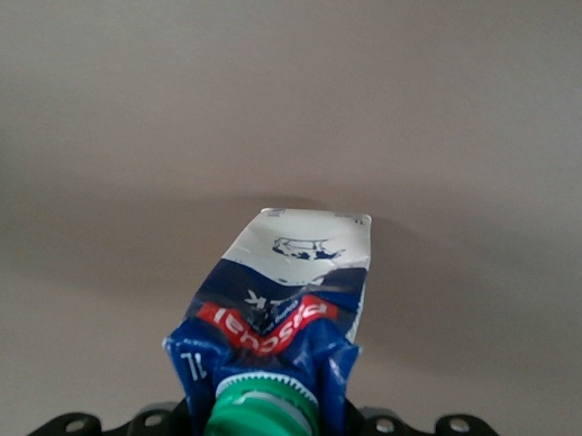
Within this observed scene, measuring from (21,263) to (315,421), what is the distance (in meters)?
0.334

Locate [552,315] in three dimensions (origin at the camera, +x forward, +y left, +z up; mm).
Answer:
(351, -217, -81)

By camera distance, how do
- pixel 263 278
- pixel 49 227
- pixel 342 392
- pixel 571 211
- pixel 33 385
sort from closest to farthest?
pixel 342 392 → pixel 263 278 → pixel 571 211 → pixel 49 227 → pixel 33 385

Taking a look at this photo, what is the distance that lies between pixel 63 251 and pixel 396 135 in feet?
0.921

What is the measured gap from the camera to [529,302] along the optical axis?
0.350 m

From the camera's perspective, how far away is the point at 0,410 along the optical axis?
15.81 inches

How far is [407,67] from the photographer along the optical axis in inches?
12.18

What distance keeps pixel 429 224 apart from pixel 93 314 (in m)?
0.289

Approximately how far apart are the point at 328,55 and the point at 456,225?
6.33 inches

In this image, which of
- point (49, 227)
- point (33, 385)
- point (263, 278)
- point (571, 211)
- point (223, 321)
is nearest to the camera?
point (223, 321)

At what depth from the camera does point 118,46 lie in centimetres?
31.5

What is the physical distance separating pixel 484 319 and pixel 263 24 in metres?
0.289

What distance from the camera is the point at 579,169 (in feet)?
1.053

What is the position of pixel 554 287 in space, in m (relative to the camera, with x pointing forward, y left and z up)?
(0.345, -0.215, -0.056)

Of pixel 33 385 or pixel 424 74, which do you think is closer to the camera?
pixel 424 74

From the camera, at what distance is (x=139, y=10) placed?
12.15 inches

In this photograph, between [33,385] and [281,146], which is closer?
[281,146]

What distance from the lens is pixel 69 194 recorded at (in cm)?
34.5

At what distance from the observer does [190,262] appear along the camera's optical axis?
35.5 cm

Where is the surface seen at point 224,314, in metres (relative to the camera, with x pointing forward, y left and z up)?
(0.151, 0.023, -0.034)

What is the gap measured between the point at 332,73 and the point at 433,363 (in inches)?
9.96

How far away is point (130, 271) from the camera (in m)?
0.359
